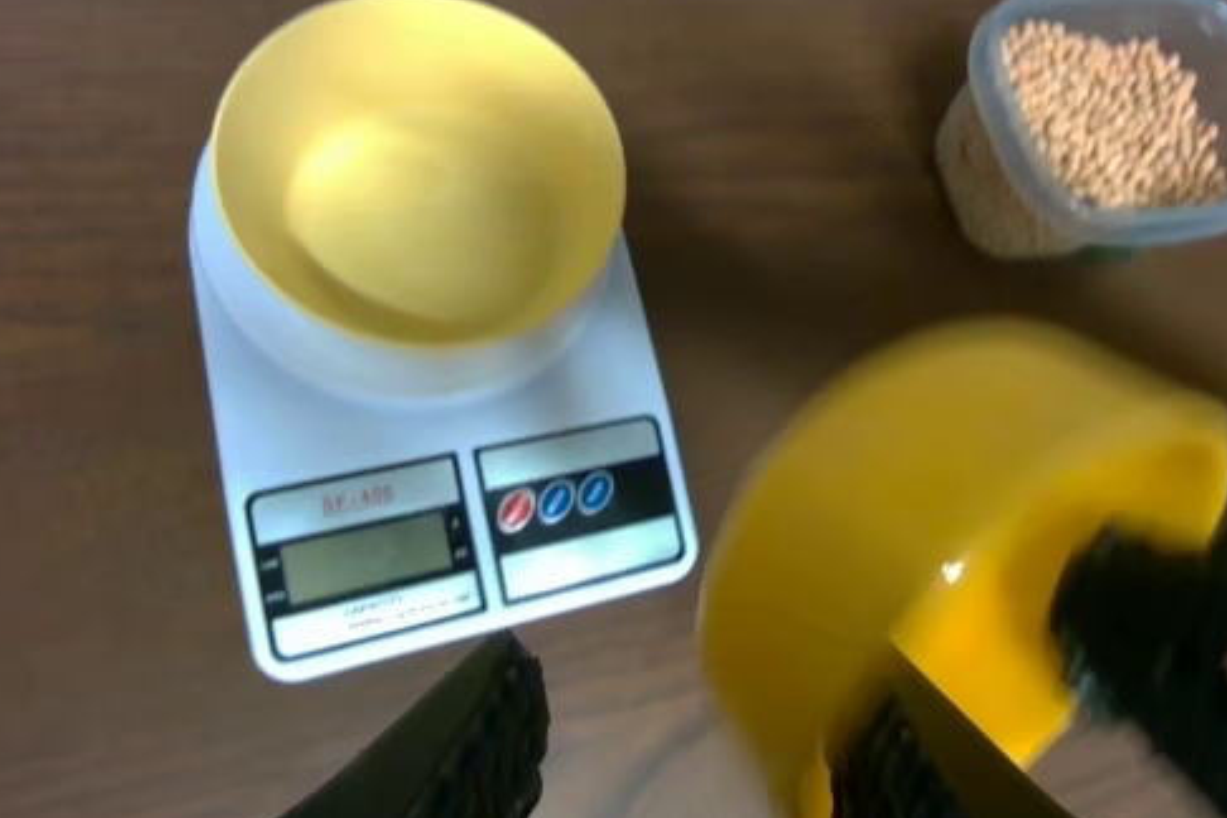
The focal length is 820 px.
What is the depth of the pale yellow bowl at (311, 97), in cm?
23.3
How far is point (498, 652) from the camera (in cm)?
8.8
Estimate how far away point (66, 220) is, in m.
0.289
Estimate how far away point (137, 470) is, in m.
0.275
